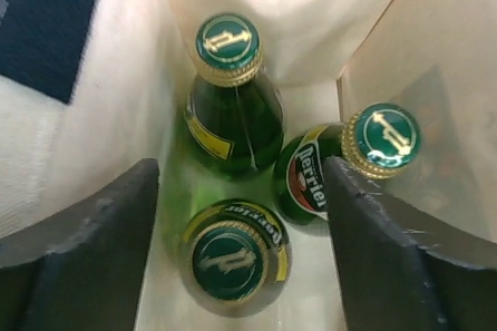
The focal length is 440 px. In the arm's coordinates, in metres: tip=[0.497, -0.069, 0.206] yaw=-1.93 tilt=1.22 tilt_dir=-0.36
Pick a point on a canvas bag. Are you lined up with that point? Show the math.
Canvas bag: pixel (59, 152)
Where the gripper would land if it went straight down: (242, 201)
Offset right in the picture ≈ -0.047 m
Offset up in the picture ≈ -0.003 m
Picture right, in the arm's axes = (cos(yaw), sin(yaw)) = (cos(-1.93), sin(-1.93)) = (-0.352, -0.936)
Picture up, in the arm's axes = (-sin(yaw), cos(yaw)) = (0.936, -0.352)
Move = offset right · picture right + offset up · picture up = -0.047 · (-0.352, -0.936) + (-0.003) · (0.936, -0.352) = (0.014, 0.045) m
Goal = tip + move = (0.497, -0.069) + (0.014, 0.045) = (0.511, -0.024) m
Distance to move = √(0.014² + 0.045²) = 0.047 m
Lined up (within 0.02 m)? 0.047 ≥ 0.02, so no
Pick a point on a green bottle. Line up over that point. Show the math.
Green bottle: pixel (379, 142)
Where the gripper would land if it went straight down: (242, 201)
Offset right in the picture ≈ 0.051 m
Offset up in the picture ≈ 0.010 m
Picture right, in the arm's axes = (cos(yaw), sin(yaw)) = (cos(-1.93), sin(-1.93)) = (-0.352, -0.936)
Picture up, in the arm's axes = (-sin(yaw), cos(yaw)) = (0.936, -0.352)
Move = offset right · picture right + offset up · picture up = 0.051 · (-0.352, -0.936) + 0.010 · (0.936, -0.352) = (-0.009, -0.051) m
Goal = tip + move = (0.497, -0.069) + (-0.009, -0.051) = (0.488, -0.120) m
Distance to move = √((-0.009)² + (-0.051)²) = 0.052 m
Lined up before the move (within 0.02 m)? 0.052 ≥ 0.02, so no
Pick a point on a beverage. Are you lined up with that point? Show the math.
Beverage: pixel (235, 250)
Where the gripper would land if it went straight down: (242, 201)
Offset right in the picture ≈ -0.002 m
Offset up in the picture ≈ -0.026 m
Picture right, in the arm's axes = (cos(yaw), sin(yaw)) = (cos(-1.93), sin(-1.93)) = (-0.352, -0.936)
Picture up, in the arm's axes = (-sin(yaw), cos(yaw)) = (0.936, -0.352)
Move = offset right · picture right + offset up · picture up = -0.002 · (-0.352, -0.936) + (-0.026) · (0.936, -0.352) = (-0.024, 0.011) m
Goal = tip + move = (0.497, -0.069) + (-0.024, 0.011) = (0.473, -0.058) m
Distance to move = √((-0.024)² + 0.011²) = 0.026 m
Lined up (within 0.02 m)? 0.026 ≥ 0.02, so no
